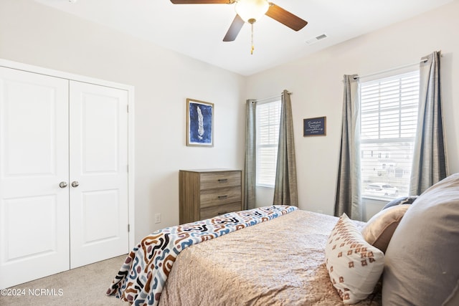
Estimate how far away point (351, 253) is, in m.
0.879
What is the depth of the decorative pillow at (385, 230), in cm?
106.0
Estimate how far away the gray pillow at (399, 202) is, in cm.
165.2
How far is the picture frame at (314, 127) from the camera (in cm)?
328.5
